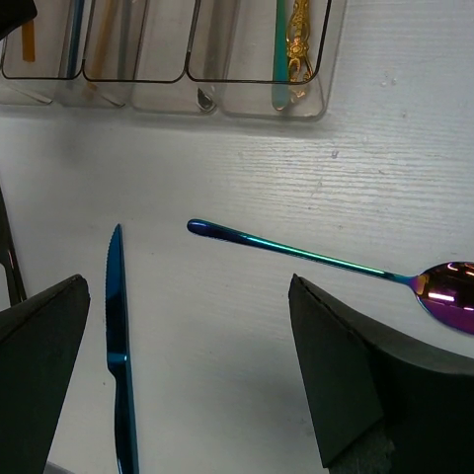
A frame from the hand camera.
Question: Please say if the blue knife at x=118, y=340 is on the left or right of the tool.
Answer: Left

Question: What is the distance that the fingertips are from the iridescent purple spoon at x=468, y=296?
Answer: 0.159 metres

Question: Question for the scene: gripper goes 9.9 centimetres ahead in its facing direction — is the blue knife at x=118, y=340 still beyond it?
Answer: No

